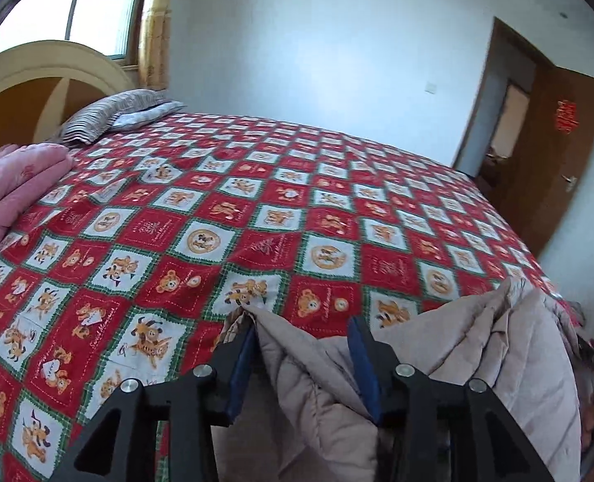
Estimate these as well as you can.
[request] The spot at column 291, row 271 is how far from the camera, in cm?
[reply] about 34.7 cm
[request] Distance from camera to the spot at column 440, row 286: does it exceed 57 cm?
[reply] no
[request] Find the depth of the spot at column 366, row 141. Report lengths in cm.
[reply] about 115.3 cm
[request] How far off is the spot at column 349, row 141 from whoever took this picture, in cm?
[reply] about 105.2 cm
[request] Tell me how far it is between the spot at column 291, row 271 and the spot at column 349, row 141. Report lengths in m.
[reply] about 0.889 m
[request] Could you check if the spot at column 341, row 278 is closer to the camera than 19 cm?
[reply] no
